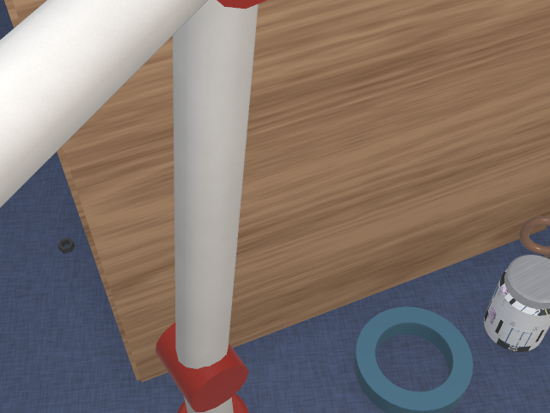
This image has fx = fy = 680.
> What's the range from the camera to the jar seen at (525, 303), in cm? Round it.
approximately 65 cm
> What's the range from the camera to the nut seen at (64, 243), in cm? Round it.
approximately 80 cm
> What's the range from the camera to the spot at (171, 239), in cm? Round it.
approximately 55 cm
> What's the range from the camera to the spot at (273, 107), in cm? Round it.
approximately 49 cm
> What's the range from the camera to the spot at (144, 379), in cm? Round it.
approximately 68 cm
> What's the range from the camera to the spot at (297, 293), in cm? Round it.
approximately 69 cm
